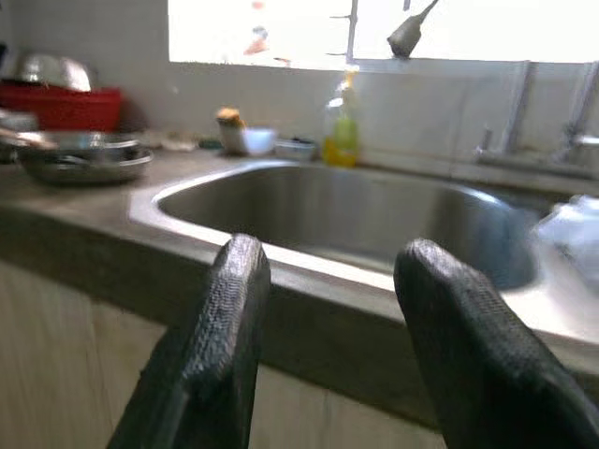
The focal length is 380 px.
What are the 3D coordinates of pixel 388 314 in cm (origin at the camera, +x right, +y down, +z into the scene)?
(5.7, 6.0, 24.4)

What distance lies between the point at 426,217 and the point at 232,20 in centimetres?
77.9

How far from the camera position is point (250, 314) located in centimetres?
7.1

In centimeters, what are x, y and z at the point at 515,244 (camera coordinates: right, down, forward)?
(27.8, 3.0, 48.7)

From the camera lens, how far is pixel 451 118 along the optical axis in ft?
2.311

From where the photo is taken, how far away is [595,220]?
13.60 inches

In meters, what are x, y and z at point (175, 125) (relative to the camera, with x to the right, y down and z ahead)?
(-0.322, -0.246, 0.970)

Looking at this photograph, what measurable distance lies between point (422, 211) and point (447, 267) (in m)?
0.653

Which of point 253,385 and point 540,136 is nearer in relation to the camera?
point 253,385

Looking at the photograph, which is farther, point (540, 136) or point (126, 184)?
point (540, 136)

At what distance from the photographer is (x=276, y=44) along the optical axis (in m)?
1.017

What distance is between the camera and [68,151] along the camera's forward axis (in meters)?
0.451

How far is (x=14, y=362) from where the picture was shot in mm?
551

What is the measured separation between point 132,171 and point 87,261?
18.5 centimetres

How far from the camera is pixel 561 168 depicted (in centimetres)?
56.7

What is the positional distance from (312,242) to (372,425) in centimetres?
51.0

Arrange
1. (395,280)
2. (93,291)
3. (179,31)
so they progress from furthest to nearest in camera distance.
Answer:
(179,31) → (93,291) → (395,280)

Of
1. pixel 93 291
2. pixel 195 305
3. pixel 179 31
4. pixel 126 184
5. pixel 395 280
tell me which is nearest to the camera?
pixel 195 305

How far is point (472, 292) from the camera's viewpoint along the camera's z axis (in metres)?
0.070

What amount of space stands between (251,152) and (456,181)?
0.405 metres

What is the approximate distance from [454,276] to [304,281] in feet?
0.687

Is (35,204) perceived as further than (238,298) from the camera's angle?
Yes

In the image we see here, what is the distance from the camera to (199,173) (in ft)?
1.965
